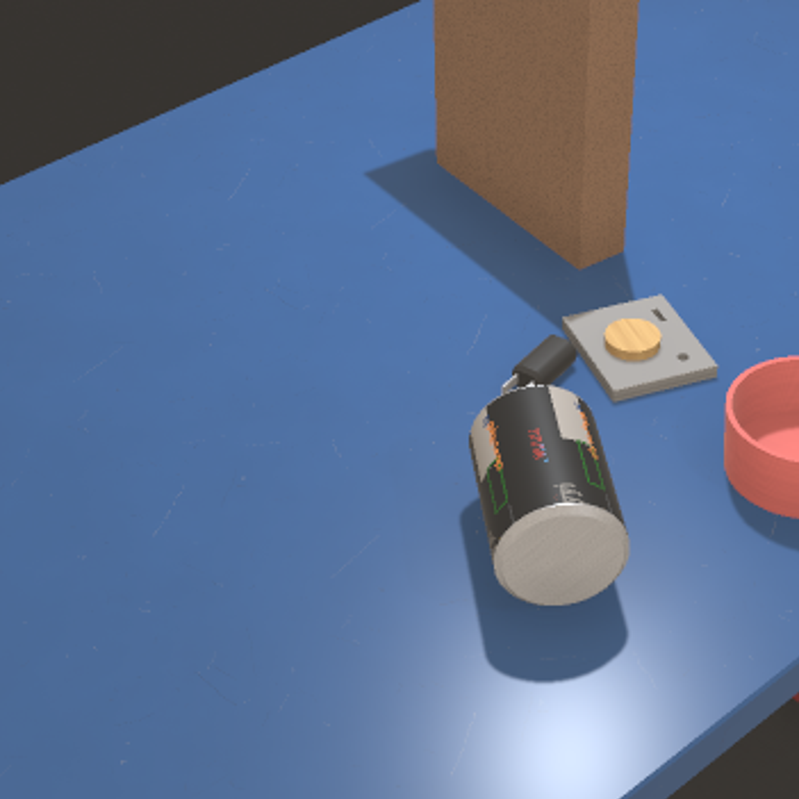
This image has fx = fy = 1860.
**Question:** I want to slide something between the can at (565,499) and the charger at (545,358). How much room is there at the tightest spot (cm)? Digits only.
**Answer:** 6.6

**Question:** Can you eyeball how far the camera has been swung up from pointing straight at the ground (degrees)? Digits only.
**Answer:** 52

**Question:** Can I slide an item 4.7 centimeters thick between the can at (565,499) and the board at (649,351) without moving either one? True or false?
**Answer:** True

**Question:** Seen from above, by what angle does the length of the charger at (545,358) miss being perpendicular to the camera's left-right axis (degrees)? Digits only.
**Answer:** 38

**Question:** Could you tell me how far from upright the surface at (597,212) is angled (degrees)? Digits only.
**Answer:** 0

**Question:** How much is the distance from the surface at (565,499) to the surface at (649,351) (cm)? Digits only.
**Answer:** 22.5

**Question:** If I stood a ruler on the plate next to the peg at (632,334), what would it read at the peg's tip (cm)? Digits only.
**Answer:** 0.7

